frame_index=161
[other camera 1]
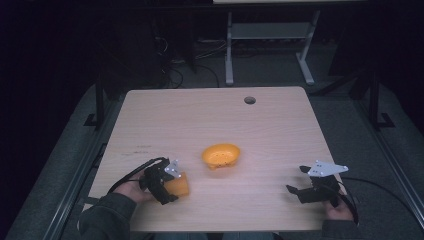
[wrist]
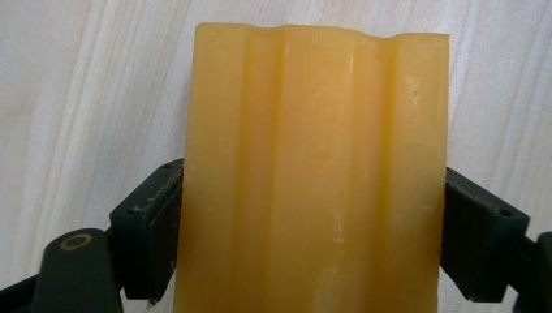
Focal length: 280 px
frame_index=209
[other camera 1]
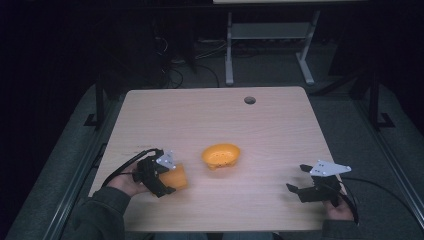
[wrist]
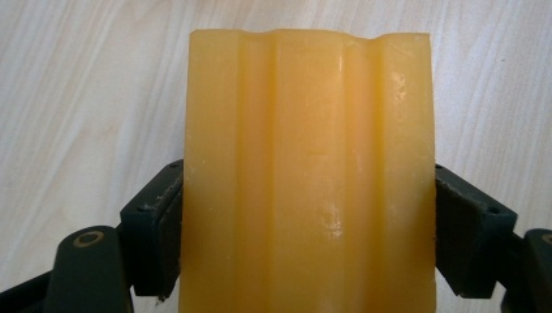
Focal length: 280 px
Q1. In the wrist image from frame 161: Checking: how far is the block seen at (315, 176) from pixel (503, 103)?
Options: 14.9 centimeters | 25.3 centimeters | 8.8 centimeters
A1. 8.8 centimeters

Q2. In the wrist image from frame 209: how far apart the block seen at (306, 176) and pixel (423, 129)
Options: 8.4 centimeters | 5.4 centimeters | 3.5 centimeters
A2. 3.5 centimeters

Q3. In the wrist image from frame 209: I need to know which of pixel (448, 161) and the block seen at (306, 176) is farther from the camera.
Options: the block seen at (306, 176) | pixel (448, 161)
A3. pixel (448, 161)

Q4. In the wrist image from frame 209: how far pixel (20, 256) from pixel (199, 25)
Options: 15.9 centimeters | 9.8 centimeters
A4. 15.9 centimeters

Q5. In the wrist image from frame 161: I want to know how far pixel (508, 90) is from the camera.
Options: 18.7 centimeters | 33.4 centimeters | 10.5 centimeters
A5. 10.5 centimeters

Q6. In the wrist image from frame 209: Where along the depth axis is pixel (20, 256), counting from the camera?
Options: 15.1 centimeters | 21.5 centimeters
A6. 15.1 centimeters

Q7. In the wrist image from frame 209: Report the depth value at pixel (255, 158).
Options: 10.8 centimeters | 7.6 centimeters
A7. 7.6 centimeters

